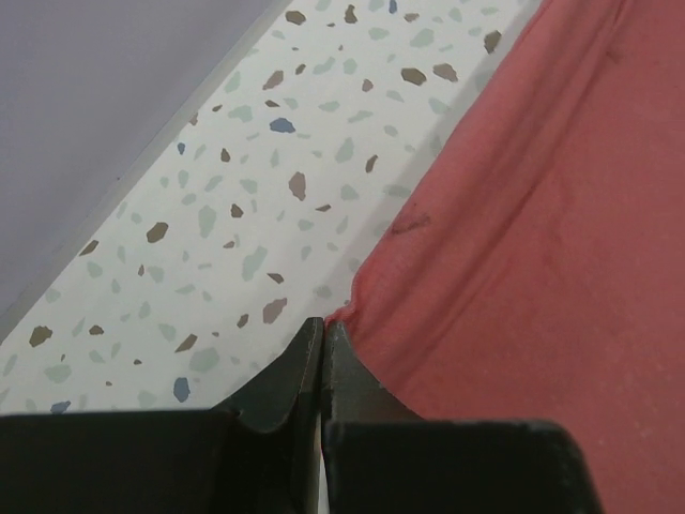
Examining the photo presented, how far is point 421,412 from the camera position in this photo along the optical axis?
9.15 inches

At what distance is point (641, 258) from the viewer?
23.3cm

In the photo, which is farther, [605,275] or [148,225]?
[148,225]

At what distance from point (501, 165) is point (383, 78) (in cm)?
12.1

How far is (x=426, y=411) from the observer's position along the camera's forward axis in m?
0.232

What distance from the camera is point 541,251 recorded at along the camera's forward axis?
24.5cm

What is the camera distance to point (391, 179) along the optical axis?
0.284m

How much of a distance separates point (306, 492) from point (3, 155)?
318mm

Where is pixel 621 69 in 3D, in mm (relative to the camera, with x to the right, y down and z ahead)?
(174, -122, 263)

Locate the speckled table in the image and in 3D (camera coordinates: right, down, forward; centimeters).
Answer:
(214,214), at (-9.9, -3.4, 30.6)

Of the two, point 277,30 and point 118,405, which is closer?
point 118,405

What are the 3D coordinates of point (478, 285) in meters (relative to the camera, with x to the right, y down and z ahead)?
(0.076, 0.015, 0.243)

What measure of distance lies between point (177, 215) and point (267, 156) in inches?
3.18

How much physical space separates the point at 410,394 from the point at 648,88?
23.9 centimetres

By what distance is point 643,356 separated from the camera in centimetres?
21.9

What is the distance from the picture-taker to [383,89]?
305mm

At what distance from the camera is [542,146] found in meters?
0.251

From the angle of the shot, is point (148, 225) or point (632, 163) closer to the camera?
point (632, 163)
